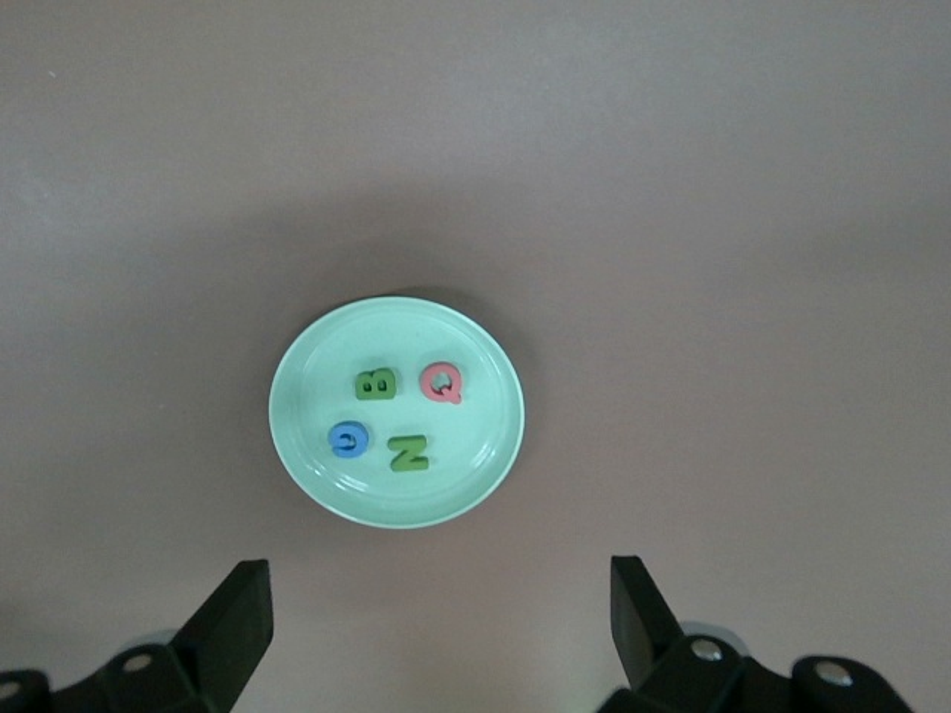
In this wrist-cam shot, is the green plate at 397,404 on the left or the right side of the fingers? Left.
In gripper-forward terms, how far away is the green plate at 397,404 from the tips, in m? About 0.31 m.
